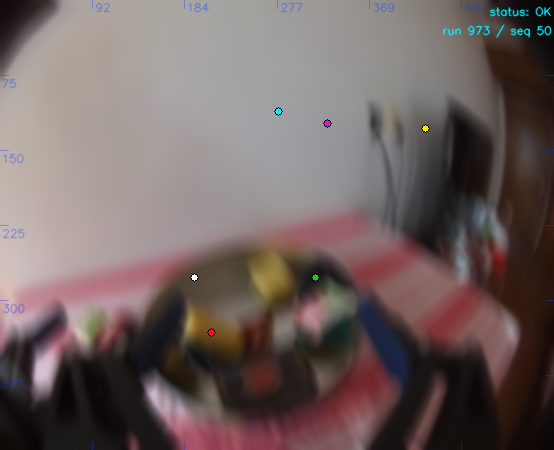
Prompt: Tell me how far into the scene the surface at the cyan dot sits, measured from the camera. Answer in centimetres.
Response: ~42.7 centimeters

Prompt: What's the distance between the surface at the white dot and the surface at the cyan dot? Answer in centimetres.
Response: ~39.1 centimeters

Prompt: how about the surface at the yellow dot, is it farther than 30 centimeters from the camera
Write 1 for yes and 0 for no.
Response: 1

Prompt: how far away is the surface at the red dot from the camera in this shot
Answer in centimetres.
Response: ~19.3 centimeters

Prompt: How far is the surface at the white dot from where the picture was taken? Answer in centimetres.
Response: ~31.7 centimeters

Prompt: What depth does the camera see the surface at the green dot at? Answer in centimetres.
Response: ~28.5 centimeters

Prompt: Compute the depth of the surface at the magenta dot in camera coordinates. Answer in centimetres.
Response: ~48.1 centimeters

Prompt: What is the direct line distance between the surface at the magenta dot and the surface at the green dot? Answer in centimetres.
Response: ~40.6 centimeters

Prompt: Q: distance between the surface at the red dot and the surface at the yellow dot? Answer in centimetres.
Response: ~98.5 centimeters

